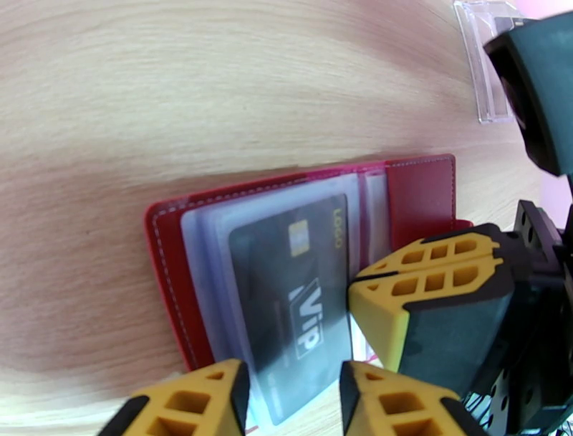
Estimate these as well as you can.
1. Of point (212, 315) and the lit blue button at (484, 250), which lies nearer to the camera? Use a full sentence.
I don't see a lit blue button.
2. Is point (450, 272) out past 0.046 meters from the camera? Answer yes or no.
Yes
3. Find the dark-red card holder. Give the pixel, then the depth in m.
(419, 193), 0.142 meters
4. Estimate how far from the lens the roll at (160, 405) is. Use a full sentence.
No roll in view, so I can't say.
5. At which pixel can you see a silvery grey VIP card, and how far away, in m?
(286, 287), 0.102 meters
